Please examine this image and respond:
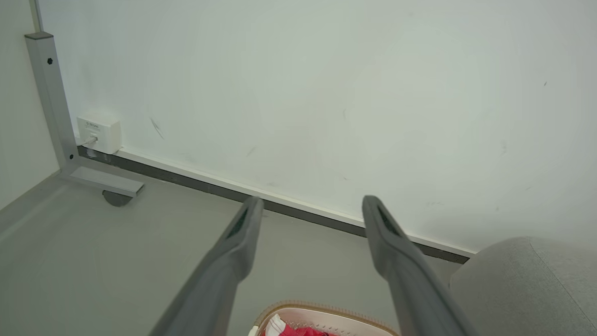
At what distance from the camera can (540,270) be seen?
435 mm

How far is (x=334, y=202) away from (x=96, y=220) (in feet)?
2.105

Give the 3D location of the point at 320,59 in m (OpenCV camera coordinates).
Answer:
(0.051, -0.247, 0.574)

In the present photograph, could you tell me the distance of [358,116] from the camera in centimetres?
63.1

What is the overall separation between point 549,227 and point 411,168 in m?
0.542

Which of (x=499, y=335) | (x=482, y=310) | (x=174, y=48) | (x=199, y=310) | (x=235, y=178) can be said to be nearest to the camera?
(x=199, y=310)

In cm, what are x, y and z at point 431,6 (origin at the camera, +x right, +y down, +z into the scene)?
(27.0, -32.7, 50.1)

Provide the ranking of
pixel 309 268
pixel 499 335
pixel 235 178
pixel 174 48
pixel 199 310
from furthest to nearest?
pixel 235 178 > pixel 309 268 > pixel 174 48 > pixel 499 335 > pixel 199 310

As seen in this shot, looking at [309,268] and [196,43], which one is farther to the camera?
[309,268]

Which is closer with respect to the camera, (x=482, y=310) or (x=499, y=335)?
(x=499, y=335)

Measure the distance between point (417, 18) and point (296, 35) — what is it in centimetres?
25.4

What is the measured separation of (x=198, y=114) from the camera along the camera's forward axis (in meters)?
0.671

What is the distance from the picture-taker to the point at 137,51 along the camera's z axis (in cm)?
60.3

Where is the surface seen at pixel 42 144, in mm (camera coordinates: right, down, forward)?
(-560, -52, 535)

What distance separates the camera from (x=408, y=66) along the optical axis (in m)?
0.561

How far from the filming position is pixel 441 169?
26.78 inches

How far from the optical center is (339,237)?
2.635 ft

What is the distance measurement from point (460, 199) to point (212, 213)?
2.461 ft

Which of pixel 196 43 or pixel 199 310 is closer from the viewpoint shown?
pixel 199 310

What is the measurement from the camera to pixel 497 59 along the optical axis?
53.2 centimetres

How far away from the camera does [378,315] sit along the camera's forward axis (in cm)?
60.8

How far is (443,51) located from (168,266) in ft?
2.598

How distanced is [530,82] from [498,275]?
1.463ft
